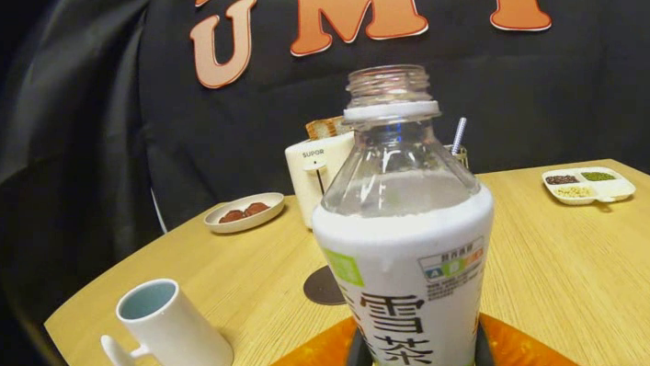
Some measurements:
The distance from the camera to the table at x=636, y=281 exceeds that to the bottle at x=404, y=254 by 2.7 inches.
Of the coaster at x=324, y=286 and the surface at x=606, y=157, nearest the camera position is the coaster at x=324, y=286.
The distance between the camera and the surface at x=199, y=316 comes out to 8.7 inches.
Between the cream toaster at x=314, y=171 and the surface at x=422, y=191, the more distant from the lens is the cream toaster at x=314, y=171.
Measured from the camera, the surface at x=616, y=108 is 16.8 inches away.
